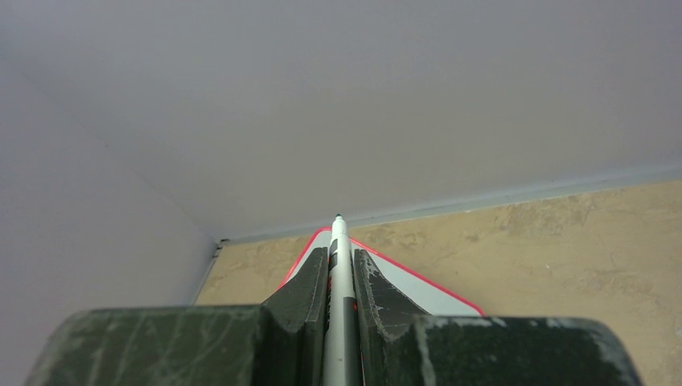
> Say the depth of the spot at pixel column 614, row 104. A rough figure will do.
~52 cm
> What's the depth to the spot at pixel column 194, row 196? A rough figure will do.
~93 cm
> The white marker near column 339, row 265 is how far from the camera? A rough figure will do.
~12 cm
